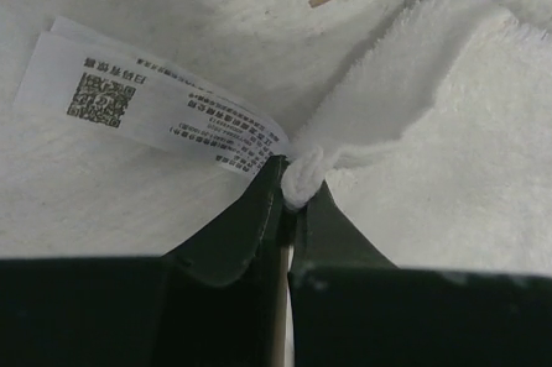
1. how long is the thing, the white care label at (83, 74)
Maybe 78 mm.
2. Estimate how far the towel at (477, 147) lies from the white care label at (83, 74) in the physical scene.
Best guess: 140 mm.
